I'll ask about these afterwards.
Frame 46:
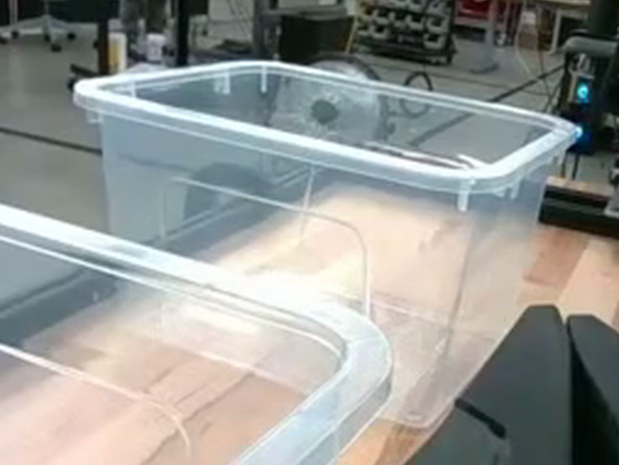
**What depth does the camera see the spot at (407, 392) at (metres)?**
around 0.434 metres

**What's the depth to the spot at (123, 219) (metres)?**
around 0.476 metres

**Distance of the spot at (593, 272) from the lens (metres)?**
around 0.634 metres

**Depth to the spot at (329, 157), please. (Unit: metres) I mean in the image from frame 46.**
around 0.386 metres

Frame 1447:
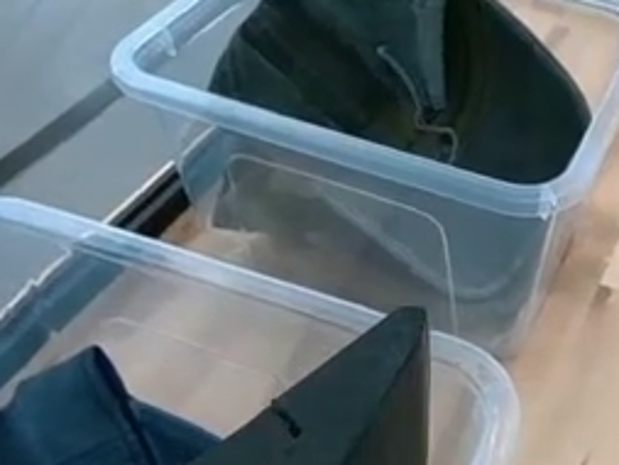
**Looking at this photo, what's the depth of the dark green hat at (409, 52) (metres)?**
around 0.487 metres

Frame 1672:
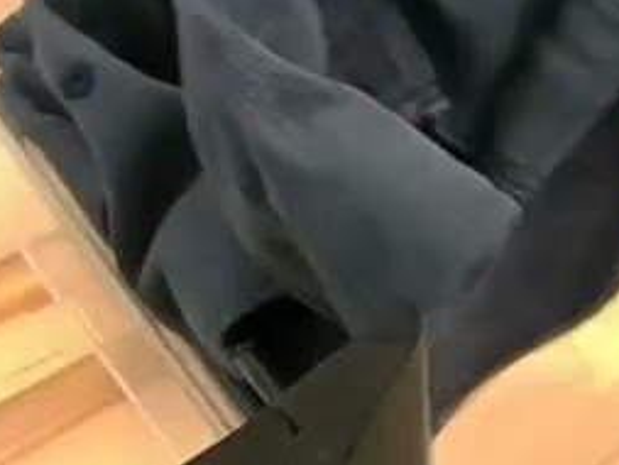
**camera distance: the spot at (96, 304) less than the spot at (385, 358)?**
no

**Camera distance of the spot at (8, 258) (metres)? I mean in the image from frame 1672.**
around 0.366 metres

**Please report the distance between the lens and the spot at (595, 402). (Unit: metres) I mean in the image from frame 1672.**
around 0.406 metres

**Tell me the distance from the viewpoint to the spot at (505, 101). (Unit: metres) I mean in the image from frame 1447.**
around 0.486 metres

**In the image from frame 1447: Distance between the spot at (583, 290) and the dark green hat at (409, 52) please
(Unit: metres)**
around 0.192 metres

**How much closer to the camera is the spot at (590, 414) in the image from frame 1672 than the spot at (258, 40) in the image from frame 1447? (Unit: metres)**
0.121 metres

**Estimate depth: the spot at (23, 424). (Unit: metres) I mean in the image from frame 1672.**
around 0.355 metres

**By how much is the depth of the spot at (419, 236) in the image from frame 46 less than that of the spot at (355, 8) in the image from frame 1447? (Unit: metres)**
0.103 metres

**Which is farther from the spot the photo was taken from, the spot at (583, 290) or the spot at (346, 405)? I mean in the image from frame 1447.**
the spot at (583, 290)

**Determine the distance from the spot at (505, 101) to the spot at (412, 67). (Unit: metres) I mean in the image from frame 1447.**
around 0.062 metres

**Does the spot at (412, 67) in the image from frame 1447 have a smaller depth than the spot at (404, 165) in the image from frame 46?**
no

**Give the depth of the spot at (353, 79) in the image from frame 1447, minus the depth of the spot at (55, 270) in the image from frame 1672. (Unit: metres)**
0.144 metres

